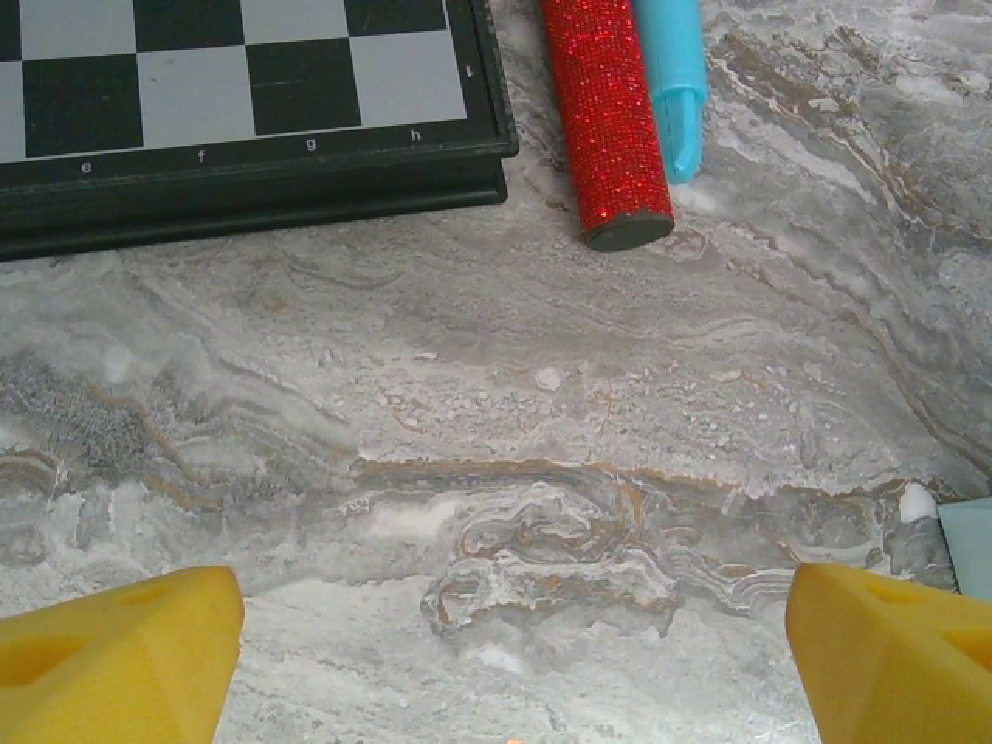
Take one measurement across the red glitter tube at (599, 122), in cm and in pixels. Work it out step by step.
Physical size ~ 3.9 cm
Edge pixels: (564, 129), (652, 112)
Size in the image = sqrt((652 - 564)**2 + (129 - 112)**2) = 90 px
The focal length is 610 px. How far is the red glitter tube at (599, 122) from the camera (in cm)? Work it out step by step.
Distance from the camera = focal length * physical size / size in the image = 610 * 3.9 / 90 = 26.4 cm
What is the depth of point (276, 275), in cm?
26.1
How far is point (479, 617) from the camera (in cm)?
24.4
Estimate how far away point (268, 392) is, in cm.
25.1
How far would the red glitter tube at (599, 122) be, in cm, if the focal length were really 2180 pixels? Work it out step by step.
Distance from the camera = focal length * physical size / size in the image = 2180 * 3.9 / 90 = 94.5 cm
